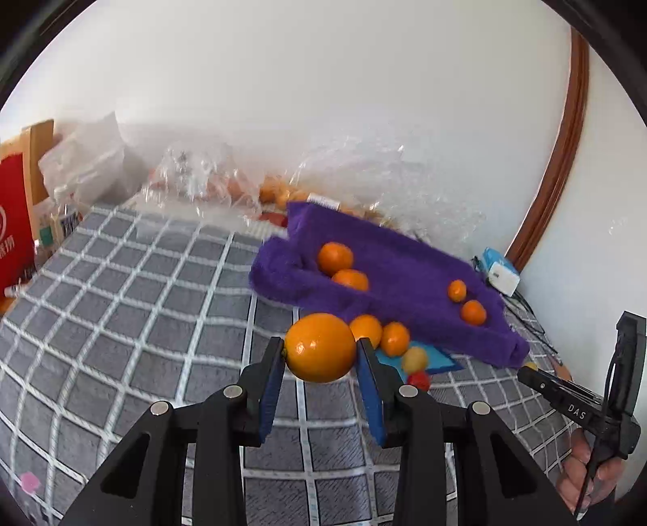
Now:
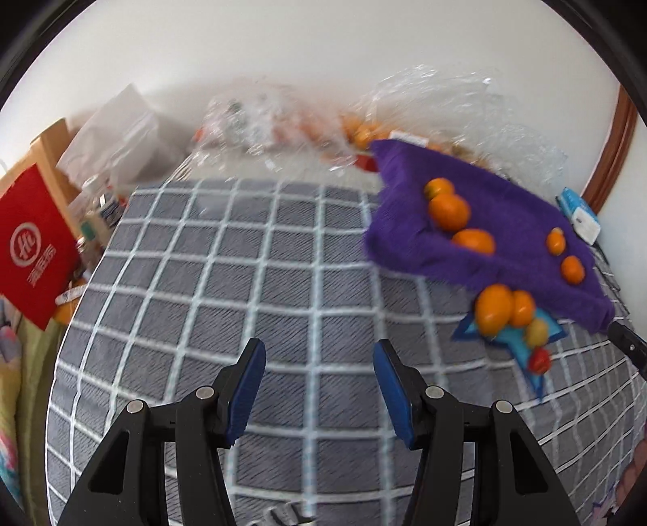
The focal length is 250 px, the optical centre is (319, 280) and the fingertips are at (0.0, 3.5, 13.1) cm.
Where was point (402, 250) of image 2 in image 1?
[276, 280]
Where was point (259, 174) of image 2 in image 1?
[187, 215]
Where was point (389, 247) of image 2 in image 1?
[266, 277]
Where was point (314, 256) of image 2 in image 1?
[211, 281]
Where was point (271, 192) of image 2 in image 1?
[193, 231]
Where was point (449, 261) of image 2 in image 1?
[319, 292]
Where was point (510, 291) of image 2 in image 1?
[380, 322]
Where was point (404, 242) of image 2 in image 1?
[277, 273]
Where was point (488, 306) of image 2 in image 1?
[353, 331]
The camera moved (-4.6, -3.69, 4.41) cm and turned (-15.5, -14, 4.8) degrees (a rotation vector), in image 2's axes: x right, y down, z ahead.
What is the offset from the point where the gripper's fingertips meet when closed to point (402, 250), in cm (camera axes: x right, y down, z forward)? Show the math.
Match in image 1: (276, 280)
Lens distortion: small
Corrected for the turn = (276, 280) rotated by (15.5, 14, -4.8) degrees = (335, 212)
Disparity in x = 335 − 402 = -67 px
Pixels from centre = 335 − 319 = 16 px
Depth = (focal length × move right − pixels from centre × move ahead) / disparity = (250 × (-4.6) − 16 × 4.41) / (-67) = (-1150 − 70.56) / (-67) = -1220.56 / (-67) = 18.2 cm
Right of the camera ≈ 6.3 cm
Down from the camera ≈ -2.3 cm
From the fingertips = (right, down, depth) − fingertips = (6.3, -2.3, 18.2) − (0.0, 3.5, 13.1) = (6.3, -5.8, 5.1) cm
Between the fingers? no
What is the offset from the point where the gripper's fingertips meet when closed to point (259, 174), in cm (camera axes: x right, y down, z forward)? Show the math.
Match in image 1: (187, 215)
Lens distortion: too large to triangulate
Depth by eye ≈ 23.9 cm
Right of the camera ≈ -6.3 cm
Down from the camera ≈ -11.2 cm
From the fingertips = (right, down, depth) − fingertips = (-6.3, -11.2, 23.9) − (0.0, 3.5, 13.1) = (-6.3, -14.7, 10.8) cm
Between the fingers? no
